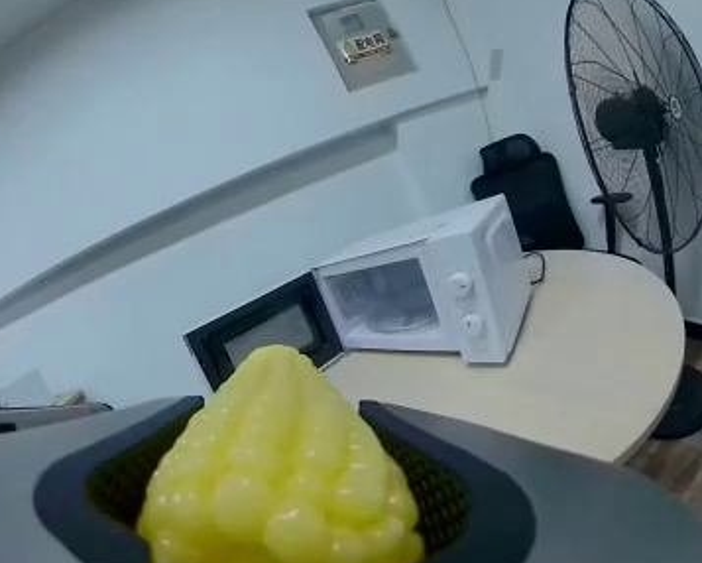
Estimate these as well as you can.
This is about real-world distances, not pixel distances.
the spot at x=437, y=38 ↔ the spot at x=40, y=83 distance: 2.3 m
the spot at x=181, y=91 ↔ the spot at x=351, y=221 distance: 1.1 m
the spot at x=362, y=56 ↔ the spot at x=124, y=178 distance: 1.4 m
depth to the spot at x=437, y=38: 1.4 m
